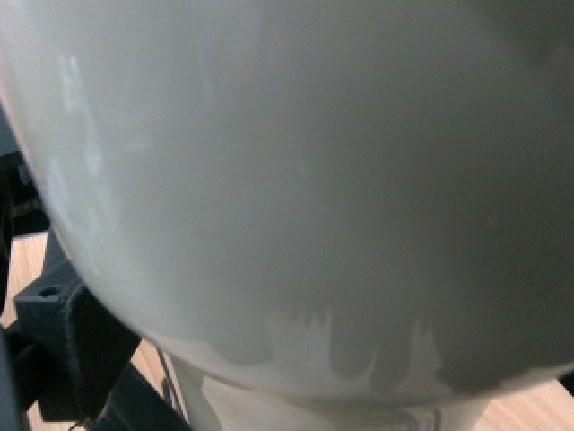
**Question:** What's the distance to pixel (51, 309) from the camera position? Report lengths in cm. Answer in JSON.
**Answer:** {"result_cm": 6.4}

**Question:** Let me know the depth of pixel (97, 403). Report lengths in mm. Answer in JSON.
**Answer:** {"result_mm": 71}

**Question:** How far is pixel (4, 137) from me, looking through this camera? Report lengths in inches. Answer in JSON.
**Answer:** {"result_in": 4.5}

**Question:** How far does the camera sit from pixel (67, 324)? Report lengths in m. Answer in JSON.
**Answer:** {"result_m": 0.064}

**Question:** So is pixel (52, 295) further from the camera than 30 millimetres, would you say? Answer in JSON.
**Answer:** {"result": true}

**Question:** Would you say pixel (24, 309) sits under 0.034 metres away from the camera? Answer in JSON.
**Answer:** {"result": false}

